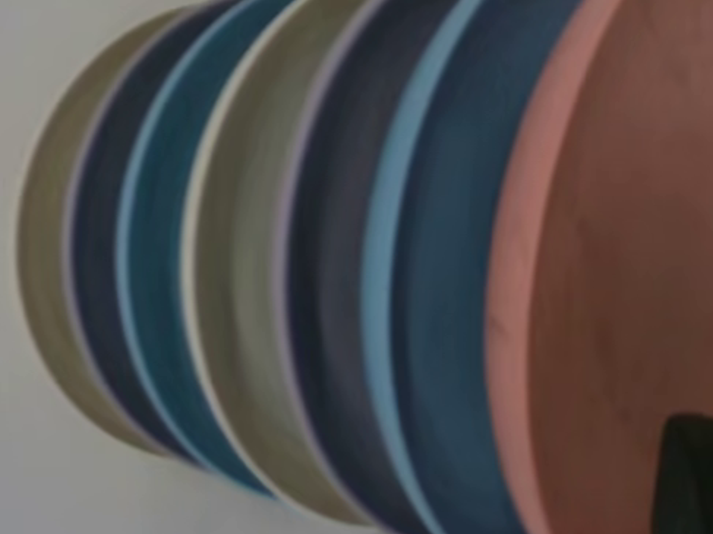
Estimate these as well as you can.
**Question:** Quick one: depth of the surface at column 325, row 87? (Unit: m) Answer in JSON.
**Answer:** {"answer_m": 0.228}

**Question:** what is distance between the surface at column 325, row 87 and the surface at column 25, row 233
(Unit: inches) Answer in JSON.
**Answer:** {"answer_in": 5.8}

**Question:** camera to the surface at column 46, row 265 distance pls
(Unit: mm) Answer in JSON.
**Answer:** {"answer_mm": 323}

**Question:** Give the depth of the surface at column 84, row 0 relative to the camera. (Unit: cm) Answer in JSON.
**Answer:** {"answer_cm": 38.7}

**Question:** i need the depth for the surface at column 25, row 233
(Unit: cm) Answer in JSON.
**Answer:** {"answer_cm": 32.3}

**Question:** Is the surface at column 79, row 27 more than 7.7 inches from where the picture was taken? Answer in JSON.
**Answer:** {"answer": true}

